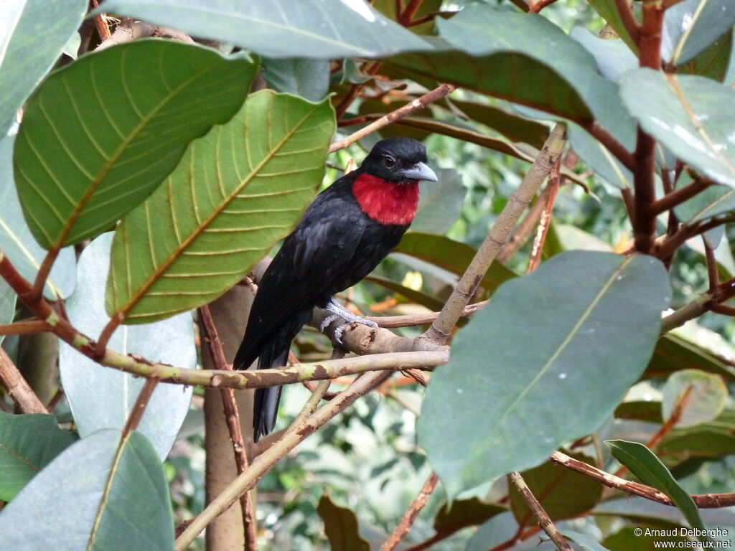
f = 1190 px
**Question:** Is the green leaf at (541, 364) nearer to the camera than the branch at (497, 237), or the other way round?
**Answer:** The green leaf.

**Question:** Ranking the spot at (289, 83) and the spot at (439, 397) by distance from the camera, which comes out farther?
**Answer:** The spot at (289, 83).

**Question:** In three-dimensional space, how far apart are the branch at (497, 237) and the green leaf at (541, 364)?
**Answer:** 9.8 inches.

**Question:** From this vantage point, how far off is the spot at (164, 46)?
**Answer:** 28.3 inches.

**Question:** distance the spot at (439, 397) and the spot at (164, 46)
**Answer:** 10.8 inches.

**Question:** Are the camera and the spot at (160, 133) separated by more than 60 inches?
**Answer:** No.

